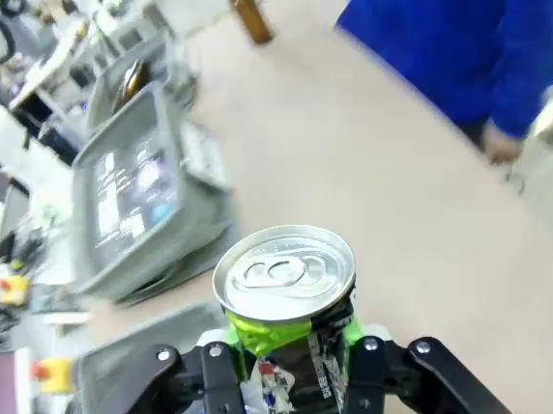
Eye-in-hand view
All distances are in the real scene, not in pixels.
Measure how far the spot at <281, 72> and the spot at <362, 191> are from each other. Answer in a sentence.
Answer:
In the real scene, the spot at <281, 72> and the spot at <362, 191> are separated by 31.2 cm, point to point.
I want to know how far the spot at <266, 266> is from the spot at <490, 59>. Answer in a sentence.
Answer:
The 3D distance between the spot at <266, 266> and the spot at <490, 59> comes to 55.6 cm.
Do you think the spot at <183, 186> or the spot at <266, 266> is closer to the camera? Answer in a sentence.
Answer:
Of the spot at <183, 186> and the spot at <266, 266>, the camera is closer to the spot at <266, 266>.
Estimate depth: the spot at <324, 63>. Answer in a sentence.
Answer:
The spot at <324, 63> has a depth from the camera of 56.9 cm.
